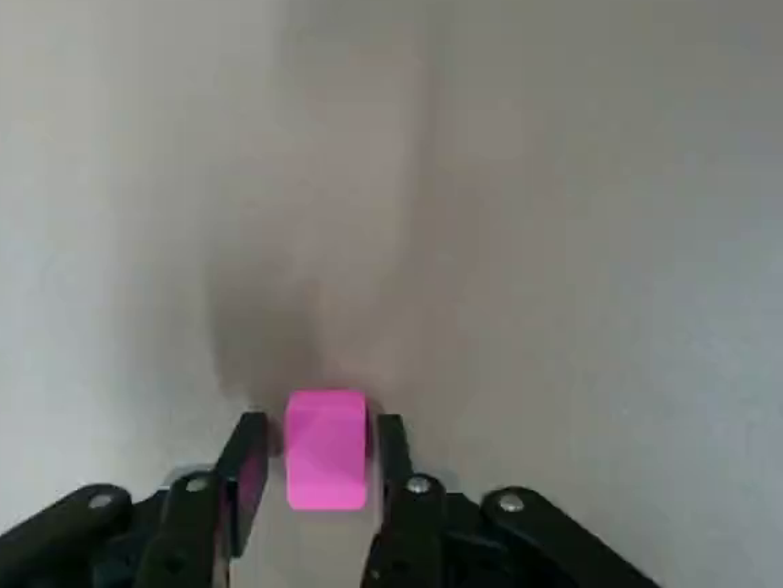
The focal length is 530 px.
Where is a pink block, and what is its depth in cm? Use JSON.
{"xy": [326, 421], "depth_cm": 15.0}
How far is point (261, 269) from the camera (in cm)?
15.2
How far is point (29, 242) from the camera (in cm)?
15.2
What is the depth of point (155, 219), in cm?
15.0
